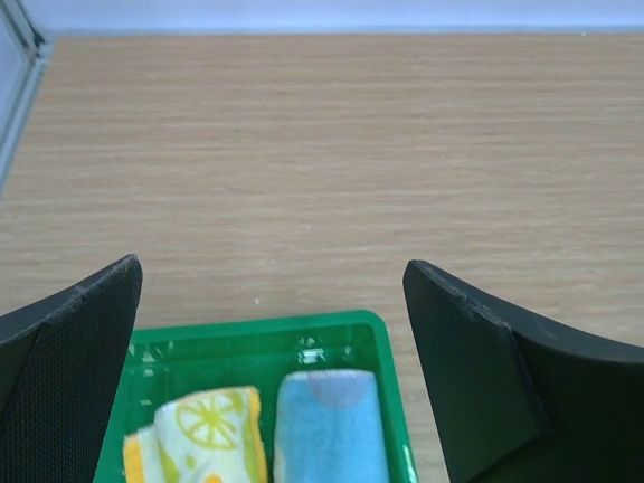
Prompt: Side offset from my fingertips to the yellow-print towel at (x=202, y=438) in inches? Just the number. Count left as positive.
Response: +2.2

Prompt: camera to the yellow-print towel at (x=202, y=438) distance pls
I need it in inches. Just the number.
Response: 12.0

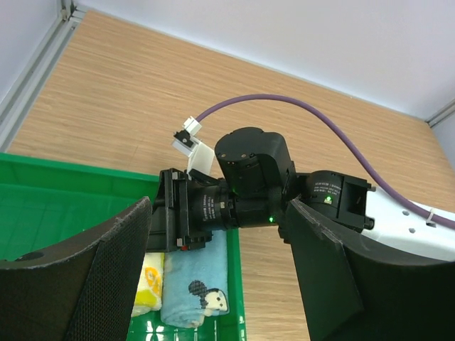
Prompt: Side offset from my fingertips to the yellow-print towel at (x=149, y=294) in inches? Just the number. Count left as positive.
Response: +3.5

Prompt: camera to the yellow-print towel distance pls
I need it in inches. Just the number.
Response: 13.0

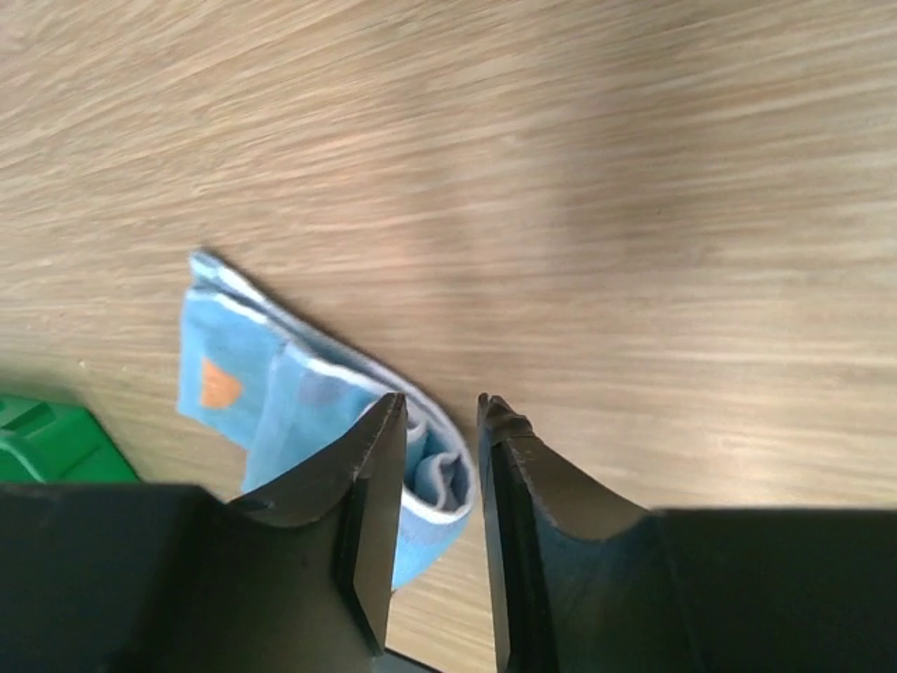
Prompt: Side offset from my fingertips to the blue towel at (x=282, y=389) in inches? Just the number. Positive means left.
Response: +3.1

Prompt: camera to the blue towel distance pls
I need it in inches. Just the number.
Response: 10.6

